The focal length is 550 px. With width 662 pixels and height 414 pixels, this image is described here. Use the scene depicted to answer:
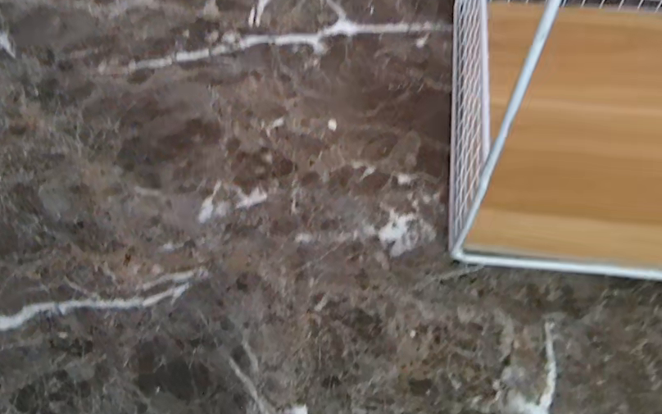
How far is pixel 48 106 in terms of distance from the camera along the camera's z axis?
0.39 m

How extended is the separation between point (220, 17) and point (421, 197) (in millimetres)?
206

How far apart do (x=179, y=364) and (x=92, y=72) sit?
21.7 cm

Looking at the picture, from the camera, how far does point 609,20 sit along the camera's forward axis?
0.39 meters

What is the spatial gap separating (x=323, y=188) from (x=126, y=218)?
0.12m

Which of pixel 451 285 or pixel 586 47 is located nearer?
pixel 451 285

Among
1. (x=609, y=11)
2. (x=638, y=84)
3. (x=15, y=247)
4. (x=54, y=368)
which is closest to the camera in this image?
(x=54, y=368)

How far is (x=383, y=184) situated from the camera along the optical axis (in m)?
0.35

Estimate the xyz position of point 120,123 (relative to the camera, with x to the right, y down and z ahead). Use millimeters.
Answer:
(-144, -53, 378)

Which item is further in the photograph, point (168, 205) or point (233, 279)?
point (168, 205)

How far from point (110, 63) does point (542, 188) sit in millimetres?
309

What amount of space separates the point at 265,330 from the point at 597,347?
0.595 feet

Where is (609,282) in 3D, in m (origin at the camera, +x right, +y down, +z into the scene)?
(0.159, 0.040, 0.316)

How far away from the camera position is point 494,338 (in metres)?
0.30

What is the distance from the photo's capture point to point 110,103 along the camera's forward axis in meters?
0.39

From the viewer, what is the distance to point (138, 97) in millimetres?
388

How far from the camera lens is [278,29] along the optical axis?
1.360 feet

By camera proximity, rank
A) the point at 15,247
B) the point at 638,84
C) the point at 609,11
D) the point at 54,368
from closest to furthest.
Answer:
the point at 54,368
the point at 15,247
the point at 638,84
the point at 609,11

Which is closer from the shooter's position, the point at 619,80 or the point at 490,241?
the point at 490,241

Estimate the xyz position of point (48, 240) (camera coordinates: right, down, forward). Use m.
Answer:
(-0.172, 0.019, 0.337)

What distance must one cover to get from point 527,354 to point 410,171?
4.88 inches

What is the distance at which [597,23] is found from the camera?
0.39m

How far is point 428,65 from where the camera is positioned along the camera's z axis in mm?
395
